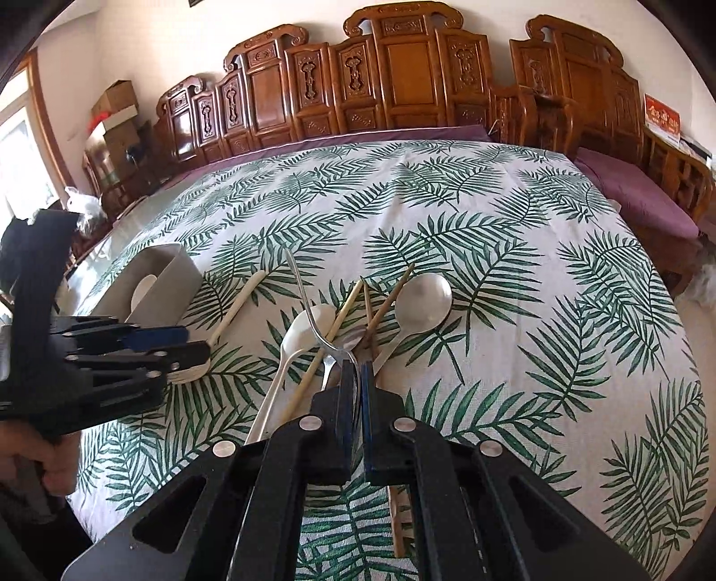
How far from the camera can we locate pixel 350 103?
98.5cm

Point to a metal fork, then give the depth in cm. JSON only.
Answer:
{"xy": [304, 291], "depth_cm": 24.7}

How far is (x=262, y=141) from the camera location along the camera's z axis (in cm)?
119.7

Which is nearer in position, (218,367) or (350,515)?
(350,515)

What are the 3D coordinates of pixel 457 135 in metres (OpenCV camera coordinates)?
(0.365, -0.602, 0.820)

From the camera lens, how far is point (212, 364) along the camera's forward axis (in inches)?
8.26

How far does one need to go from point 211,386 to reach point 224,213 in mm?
332

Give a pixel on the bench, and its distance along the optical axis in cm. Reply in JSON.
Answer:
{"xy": [407, 71], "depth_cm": 83.2}

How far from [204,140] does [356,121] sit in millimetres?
957

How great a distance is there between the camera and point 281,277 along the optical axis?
0.267 metres

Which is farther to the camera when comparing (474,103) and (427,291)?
(474,103)

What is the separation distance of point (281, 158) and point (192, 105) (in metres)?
1.314

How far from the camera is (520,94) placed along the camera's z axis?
0.424 metres

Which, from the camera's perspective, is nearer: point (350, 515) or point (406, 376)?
point (350, 515)

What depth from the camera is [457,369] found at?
0.560 ft

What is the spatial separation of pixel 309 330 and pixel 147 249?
0.279 metres

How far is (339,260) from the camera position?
0.880ft

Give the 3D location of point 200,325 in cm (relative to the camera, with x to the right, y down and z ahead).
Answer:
(-15.6, 2.4, 24.5)

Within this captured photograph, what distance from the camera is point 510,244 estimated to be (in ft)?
0.799
